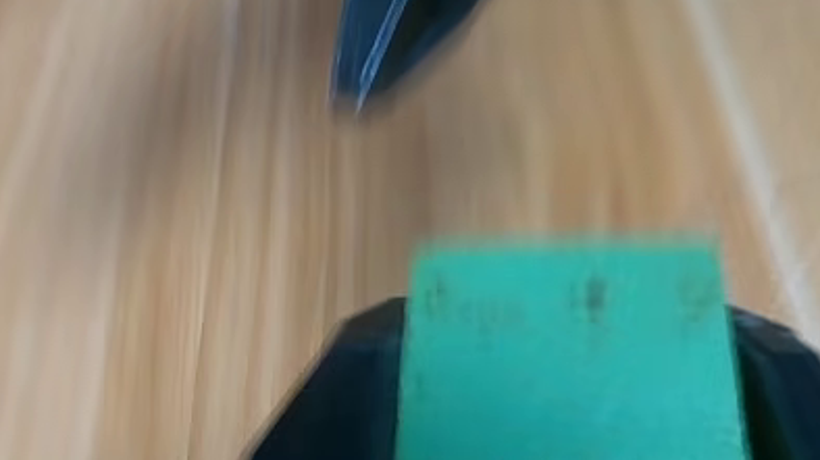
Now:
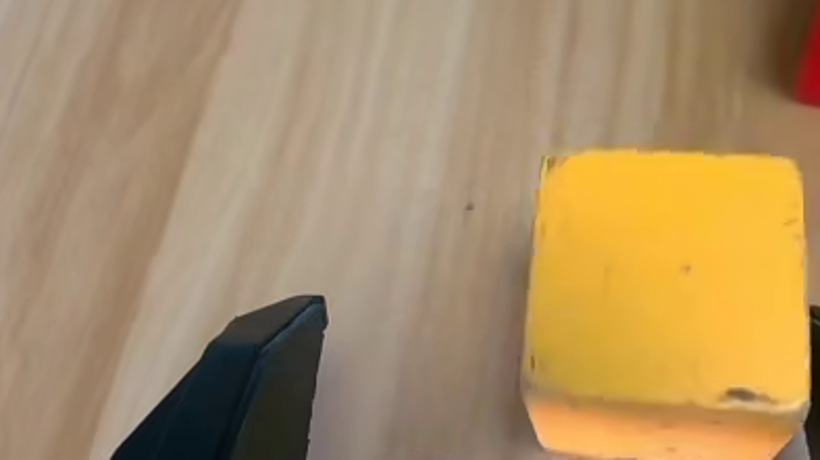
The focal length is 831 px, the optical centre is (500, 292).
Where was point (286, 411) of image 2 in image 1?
on the gripper
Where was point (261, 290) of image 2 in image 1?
out of view
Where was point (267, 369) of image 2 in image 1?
on the gripper
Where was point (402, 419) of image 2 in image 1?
out of view
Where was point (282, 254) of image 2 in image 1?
out of view
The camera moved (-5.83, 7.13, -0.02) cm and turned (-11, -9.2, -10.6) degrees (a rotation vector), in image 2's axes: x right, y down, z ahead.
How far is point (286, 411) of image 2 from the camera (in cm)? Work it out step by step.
Same point in image 1: it moves with the camera, so can't triangulate
Depth ~ 10.3 cm
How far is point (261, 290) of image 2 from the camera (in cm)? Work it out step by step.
Same point in image 1: out of view, so can't triangulate
Depth ~ 17.3 cm
